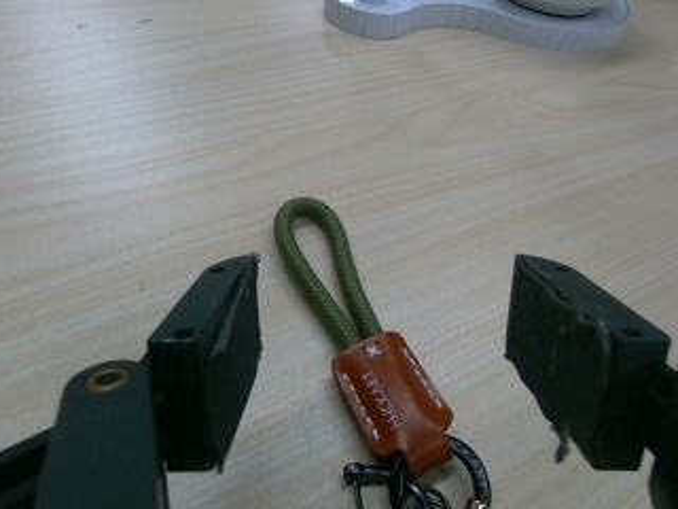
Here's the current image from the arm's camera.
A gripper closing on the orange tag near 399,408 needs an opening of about 2.4 centimetres.
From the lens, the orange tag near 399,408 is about 12.2 centimetres away.
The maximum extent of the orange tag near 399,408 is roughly 3.8 centimetres.
